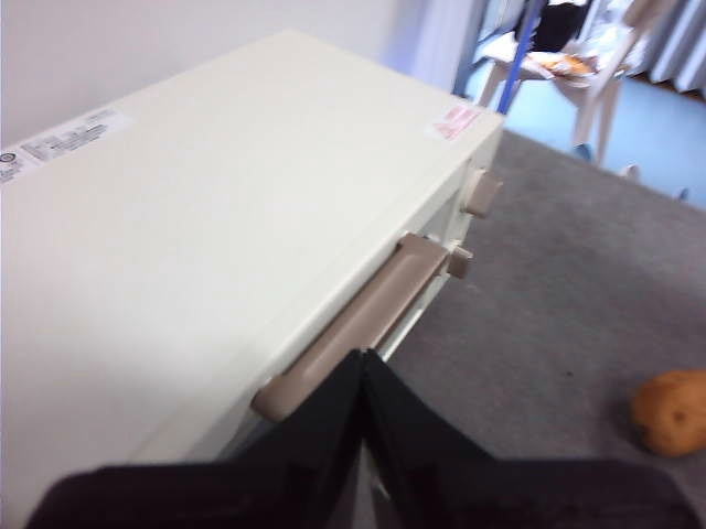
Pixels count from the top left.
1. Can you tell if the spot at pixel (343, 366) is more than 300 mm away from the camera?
No.
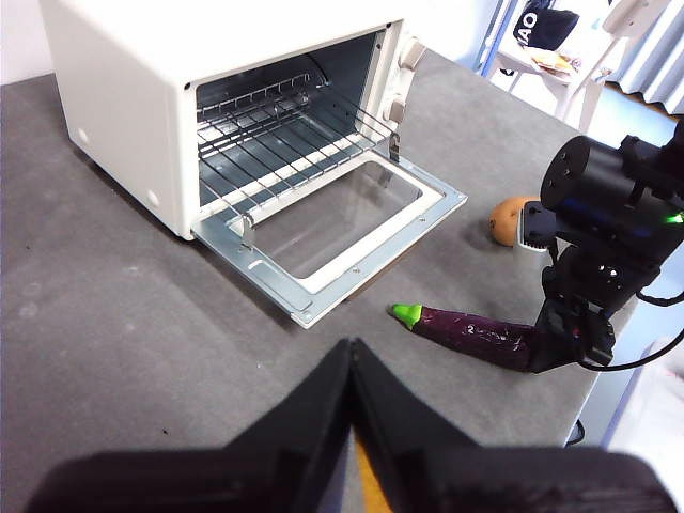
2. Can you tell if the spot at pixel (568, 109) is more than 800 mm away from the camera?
Yes.
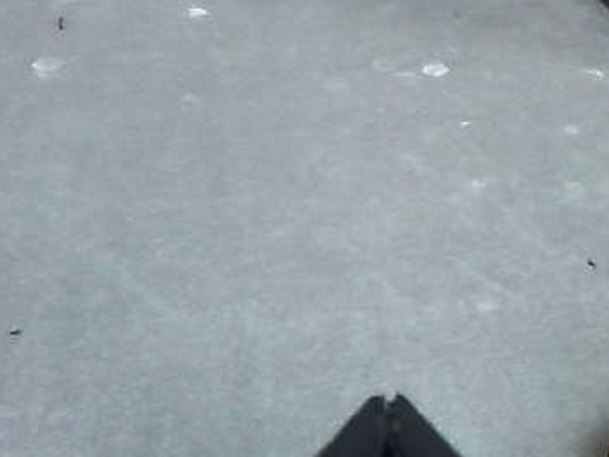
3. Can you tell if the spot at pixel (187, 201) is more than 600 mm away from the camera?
No.
